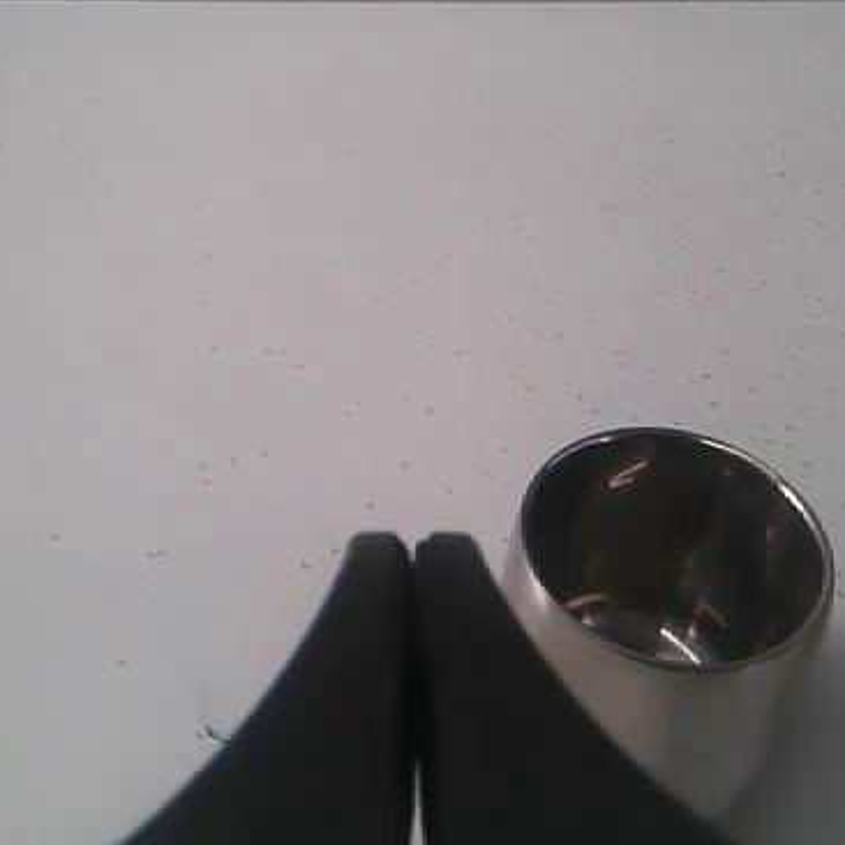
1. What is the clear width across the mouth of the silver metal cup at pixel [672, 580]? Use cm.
6.3 cm.
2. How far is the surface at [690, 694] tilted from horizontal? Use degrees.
81 degrees.
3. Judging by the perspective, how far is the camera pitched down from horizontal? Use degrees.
43 degrees.
